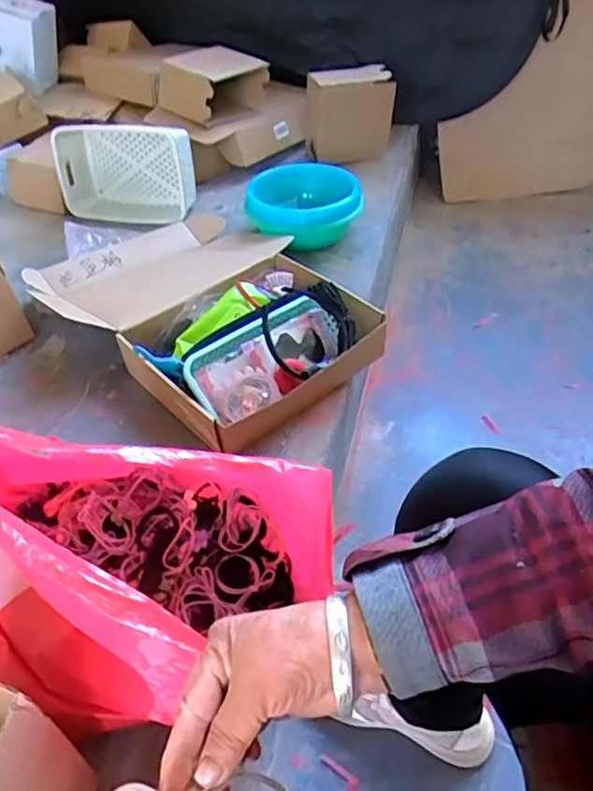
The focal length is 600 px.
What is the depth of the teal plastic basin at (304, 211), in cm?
125.7
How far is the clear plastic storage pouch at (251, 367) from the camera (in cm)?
87.9
